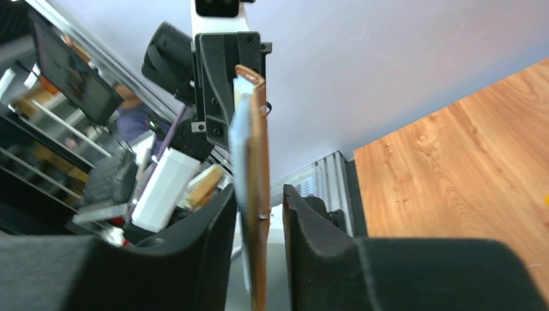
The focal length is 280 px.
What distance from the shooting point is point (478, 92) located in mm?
610

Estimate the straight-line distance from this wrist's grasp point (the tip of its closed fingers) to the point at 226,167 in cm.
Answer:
70.6

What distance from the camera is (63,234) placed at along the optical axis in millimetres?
3551

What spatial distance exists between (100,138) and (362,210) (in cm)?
420.8

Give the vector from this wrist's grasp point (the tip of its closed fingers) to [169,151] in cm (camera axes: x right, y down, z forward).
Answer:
(-13.8, -2.3, 24.3)

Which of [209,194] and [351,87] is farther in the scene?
[209,194]

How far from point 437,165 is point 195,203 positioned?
29.82 inches

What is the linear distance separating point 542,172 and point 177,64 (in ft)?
1.84

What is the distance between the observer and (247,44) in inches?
10.06

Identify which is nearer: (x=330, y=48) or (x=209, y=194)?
(x=330, y=48)

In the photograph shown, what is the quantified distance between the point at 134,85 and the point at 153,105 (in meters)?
0.07

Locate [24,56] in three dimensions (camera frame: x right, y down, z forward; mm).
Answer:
(-3337, -1312, 3731)

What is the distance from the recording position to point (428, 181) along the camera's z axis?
0.55 metres

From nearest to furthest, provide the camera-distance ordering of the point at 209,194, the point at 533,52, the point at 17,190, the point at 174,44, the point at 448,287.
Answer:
1. the point at 448,287
2. the point at 174,44
3. the point at 533,52
4. the point at 209,194
5. the point at 17,190

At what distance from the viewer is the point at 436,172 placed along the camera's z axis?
21.62 inches

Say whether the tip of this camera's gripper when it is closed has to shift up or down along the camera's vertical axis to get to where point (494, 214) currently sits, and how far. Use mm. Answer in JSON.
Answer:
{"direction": "down", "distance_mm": 76}

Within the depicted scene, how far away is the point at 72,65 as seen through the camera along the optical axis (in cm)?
56.5

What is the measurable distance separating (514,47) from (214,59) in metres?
0.66

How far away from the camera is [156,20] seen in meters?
0.62

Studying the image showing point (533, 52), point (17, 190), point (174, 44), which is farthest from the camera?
point (17, 190)

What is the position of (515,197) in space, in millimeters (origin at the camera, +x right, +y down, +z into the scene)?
(380, 69, 430)

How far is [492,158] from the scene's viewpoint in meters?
0.49

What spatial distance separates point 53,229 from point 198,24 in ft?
14.08

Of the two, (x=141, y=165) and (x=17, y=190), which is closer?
(x=141, y=165)

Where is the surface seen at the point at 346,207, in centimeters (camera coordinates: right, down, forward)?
(17.3, 12.3, 64.6)

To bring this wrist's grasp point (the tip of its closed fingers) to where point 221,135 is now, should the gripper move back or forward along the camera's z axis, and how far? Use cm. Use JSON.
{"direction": "forward", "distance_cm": 12.5}

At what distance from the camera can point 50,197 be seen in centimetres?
377.5
